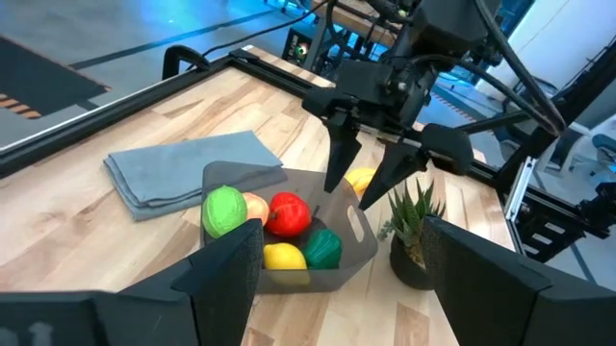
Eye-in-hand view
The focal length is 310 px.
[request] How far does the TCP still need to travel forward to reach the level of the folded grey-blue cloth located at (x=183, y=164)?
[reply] 332mm in the pointing direction.
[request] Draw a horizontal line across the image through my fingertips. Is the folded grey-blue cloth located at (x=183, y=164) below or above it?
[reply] In the image, the folded grey-blue cloth located at (x=183, y=164) is above the fingertips.
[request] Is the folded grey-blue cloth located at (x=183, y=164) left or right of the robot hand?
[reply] Confirmed: left.
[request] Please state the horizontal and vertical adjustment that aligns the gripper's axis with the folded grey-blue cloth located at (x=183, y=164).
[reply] It's 197mm to the left and 83mm down in the gripper's frame.
